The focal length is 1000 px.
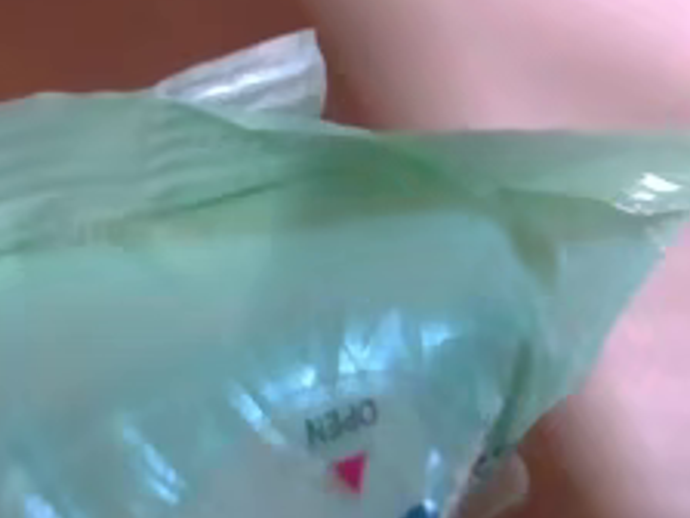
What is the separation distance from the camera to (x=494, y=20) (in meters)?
0.501

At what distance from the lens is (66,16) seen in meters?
0.458

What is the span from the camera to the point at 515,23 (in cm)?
49.6

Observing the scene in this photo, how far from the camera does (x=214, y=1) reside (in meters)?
0.523

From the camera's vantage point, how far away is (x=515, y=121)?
0.529m

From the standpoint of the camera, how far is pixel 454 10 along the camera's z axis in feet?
1.675

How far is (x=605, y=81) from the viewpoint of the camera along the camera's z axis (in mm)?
489

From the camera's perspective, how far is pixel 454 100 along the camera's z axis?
21.35 inches
